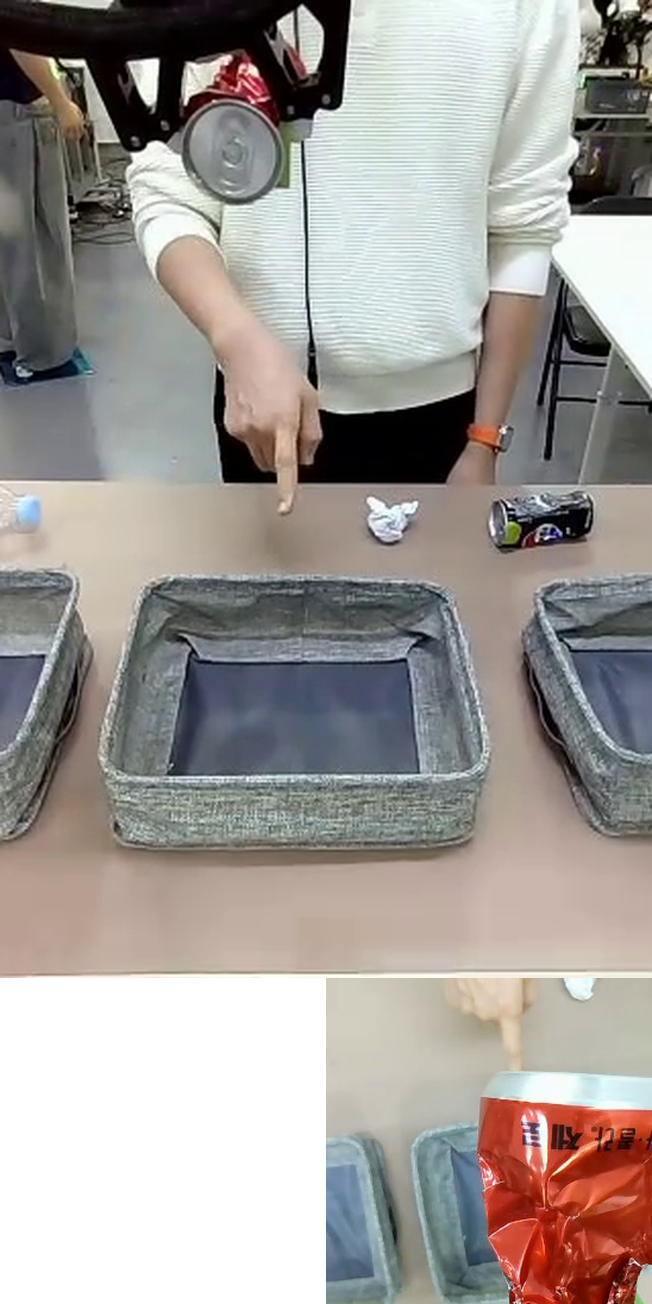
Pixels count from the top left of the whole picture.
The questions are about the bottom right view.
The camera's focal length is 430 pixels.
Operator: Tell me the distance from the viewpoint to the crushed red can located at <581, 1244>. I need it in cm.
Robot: 9.1cm
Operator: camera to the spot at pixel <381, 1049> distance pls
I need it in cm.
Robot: 59.0cm
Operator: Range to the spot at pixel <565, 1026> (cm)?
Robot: 58.5cm
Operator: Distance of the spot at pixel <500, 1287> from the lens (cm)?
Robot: 56.0cm
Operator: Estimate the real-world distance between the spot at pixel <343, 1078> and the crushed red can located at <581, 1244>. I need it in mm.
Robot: 560mm
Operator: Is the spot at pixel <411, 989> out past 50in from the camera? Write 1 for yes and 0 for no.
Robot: 0
